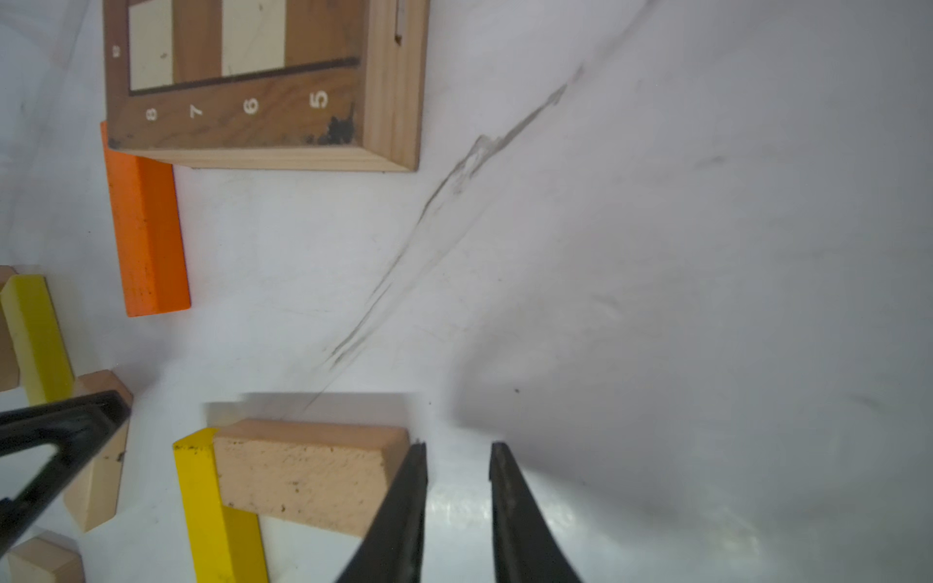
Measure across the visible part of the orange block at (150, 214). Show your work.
Real span ≈ 2.8 cm
Edges: (113, 220), (177, 211)
Span in pixels = sqrt((177 - 113)^2 + (220 - 211)^2) = 65 px
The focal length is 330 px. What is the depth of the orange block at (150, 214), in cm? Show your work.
Depth = focal length * real span / span in pixels = 330 * 2.8 / 65 = 14.2 cm
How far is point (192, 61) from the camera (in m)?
0.097
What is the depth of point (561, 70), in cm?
8.3
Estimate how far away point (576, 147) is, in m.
0.084
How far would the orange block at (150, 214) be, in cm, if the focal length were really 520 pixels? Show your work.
Depth = focal length * real span / span in pixels = 520 * 2.8 / 65 = 22.4 cm
